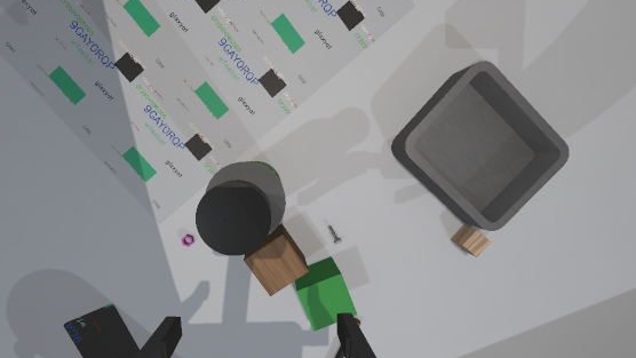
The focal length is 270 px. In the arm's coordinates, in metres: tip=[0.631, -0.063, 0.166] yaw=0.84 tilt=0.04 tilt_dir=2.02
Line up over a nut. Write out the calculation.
Nut: at (188, 244)
Spot straight below the gripper: (265, 256)
Gap right in the picture ≈ -0.073 m
Gap up in the picture ≈ 0.000 m
Picture right, in the arm's axes = (cos(yaw), sin(yaw)) = (cos(0.84), sin(0.84)) = (0.667, 0.745)
Picture up, in the arm's axes = (-sin(yaw), cos(yaw)) = (-0.745, 0.667)
Move = gap right × picture right + gap up × picture up = -0.073 × (0.667, 0.745) + 0.000 × (-0.745, 0.667) = (-0.049, -0.054) m
Goal = tip + move = (0.631, -0.063) + (-0.049, -0.054) = (0.582, -0.117) m
Distance to move = √((-0.049)² + (-0.054)²) = 0.073 m
Lined up already (within 0.02 m)? 0.073 ≥ 0.02, so no
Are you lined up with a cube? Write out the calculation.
Cube: at (277, 261)
Spot straight below the gripper: (265, 256)
Gap right in the picture ≈ 0.009 m
Gap up in the picture ≈ -0.005 m
Picture right, in the arm's axes = (cos(yaw), sin(yaw)) = (cos(0.84), sin(0.84)) = (0.667, 0.745)
Picture up, in the arm's axes = (-sin(yaw), cos(yaw)) = (-0.745, 0.667)
Move = gap right × picture right + gap up × picture up = 0.009 × (0.667, 0.745) + (-0.005) × (-0.745, 0.667) = (0.010, 0.003) m
Goal = tip + move = (0.631, -0.063) + (0.010, 0.003) = (0.641, -0.060) m
Distance to move = √(0.010² + 0.003²) = 0.010 m
Lined up (within 0.02 m)? 0.010 < 0.02, so yes
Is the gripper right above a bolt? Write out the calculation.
Bolt: at (336, 239)
Spot straight below the gripper: (265, 256)
Gap right in the picture ≈ 0.066 m
Gap up in the picture ≈ 0.001 m
Picture right, in the arm's axes = (cos(yaw), sin(yaw)) = (cos(0.84), sin(0.84)) = (0.667, 0.745)
Picture up, in the arm's axes = (-sin(yaw), cos(yaw)) = (-0.745, 0.667)
Move = gap right × picture right + gap up × picture up = 0.066 × (0.667, 0.745) + 0.001 × (-0.745, 0.667) = (0.043, 0.050) m
Goal = tip + move = (0.631, -0.063) + (0.043, 0.050) = (0.674, -0.013) m
Distance to move = √(0.043² + 0.050²) = 0.066 m
Lined up (within 0.02 m)? 0.066 ≥ 0.02, so no
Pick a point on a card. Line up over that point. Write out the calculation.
Card: at (103, 342)
Spot straight below the gripper: (265, 256)
Gap right in the picture ≈ -0.165 m
Gap up in the picture ≈ -0.099 m
Picture right, in the arm's axes = (cos(yaw), sin(yaw)) = (cos(0.84), sin(0.84)) = (0.667, 0.745)
Picture up, in the arm's axes = (-sin(yaw), cos(yaw)) = (-0.745, 0.667)
Move = gap right × picture right + gap up × picture up = -0.165 × (0.667, 0.745) + (-0.099) × (-0.745, 0.667) = (-0.036, -0.189) m
Goal = tip + move = (0.631, -0.063) + (-0.036, -0.189) = (0.595, -0.252) m
Distance to move = √((-0.036)² + (-0.189)²) = 0.192 m
Lined up already (within 0.02 m)? 0.192 ≥ 0.02, so no
